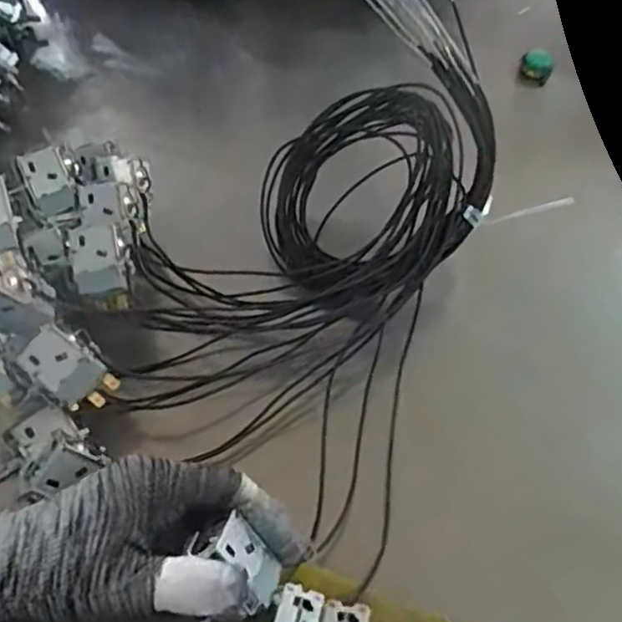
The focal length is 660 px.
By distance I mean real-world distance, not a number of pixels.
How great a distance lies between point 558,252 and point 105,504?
41.9cm

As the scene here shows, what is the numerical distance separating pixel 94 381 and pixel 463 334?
11.56 inches

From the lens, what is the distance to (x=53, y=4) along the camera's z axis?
73.8 centimetres

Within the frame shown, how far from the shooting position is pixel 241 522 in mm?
343

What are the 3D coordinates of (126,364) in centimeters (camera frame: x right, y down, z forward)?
(-12.9, 3.7, 46.3)

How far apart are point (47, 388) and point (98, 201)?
0.134m

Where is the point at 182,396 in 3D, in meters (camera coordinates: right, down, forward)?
(-0.090, 0.060, 0.465)

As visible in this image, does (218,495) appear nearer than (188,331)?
Yes

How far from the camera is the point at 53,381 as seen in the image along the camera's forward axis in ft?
1.289

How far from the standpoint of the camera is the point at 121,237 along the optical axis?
0.432 m

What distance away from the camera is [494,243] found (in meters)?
0.559

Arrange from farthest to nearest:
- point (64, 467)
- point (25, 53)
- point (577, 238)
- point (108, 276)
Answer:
point (25, 53)
point (577, 238)
point (108, 276)
point (64, 467)

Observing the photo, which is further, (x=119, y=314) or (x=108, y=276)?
(x=119, y=314)

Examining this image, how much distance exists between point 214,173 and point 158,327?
16.2 cm

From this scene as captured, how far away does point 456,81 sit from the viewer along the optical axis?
47.3 cm

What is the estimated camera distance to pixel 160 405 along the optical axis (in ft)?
1.516

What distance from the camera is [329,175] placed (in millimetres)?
519

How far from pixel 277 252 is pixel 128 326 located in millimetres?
123

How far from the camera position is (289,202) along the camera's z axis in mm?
507

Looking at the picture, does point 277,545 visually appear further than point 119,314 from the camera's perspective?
No

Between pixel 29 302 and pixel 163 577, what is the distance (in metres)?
0.177

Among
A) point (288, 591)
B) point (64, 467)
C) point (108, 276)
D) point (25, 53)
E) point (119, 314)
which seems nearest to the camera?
point (288, 591)

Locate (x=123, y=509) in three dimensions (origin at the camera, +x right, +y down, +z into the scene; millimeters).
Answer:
(-89, 94, 315)
